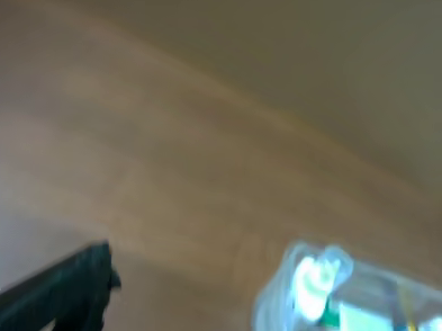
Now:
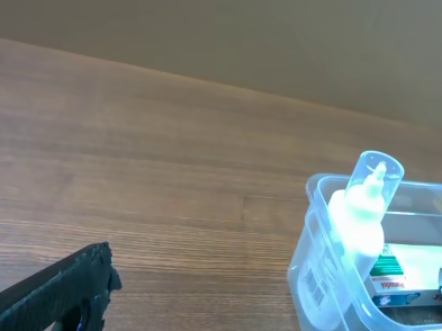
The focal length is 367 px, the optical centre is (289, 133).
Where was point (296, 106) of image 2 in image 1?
[318, 145]
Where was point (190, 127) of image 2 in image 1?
[223, 147]
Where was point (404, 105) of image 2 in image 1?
[414, 170]
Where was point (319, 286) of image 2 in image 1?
[271, 324]
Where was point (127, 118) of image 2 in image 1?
[176, 127]
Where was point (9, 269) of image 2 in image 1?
[70, 239]
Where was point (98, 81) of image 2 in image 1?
[163, 84]
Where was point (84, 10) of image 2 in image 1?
[169, 21]
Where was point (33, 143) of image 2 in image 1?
[103, 136]
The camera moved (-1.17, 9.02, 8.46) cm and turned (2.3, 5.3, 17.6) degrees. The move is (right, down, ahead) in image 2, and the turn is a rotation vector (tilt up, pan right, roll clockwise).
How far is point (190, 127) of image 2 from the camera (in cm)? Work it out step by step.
Same point in image 1: (223, 147)
Lens distortion: small
Without the rotation = (223, 147) rotated by (-2.3, -5.3, -17.6) degrees = (197, 187)
Disparity in y = 187 - 127 = 60 px
Pixels from centre = 187 - 133 = 54 px
Depth = (focal length * move down - pixels from centre * move ahead) / disparity = (367 * 9.02 - 54 * 8.46) / 60 = (3310.34 - 456.84) / 60 = 2853.5 / 60 = 47.6 cm
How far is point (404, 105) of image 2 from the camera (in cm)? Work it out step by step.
Same point in image 1: (414, 170)
Lens distortion: small
Without the rotation = (414, 170) rotated by (-2.3, -5.3, -17.6) degrees = (385, 150)
Disparity in y = 150 - 105 = 45 px
Pixels from centre = 150 - 133 = 17 px
Depth = (focal length * move down - pixels from centre * move ahead) / disparity = (367 * 9.02 - 17 * 8.46) / 45 = (3310.34 - 143.82) / 45 = 3166.52 / 45 = 70.4 cm
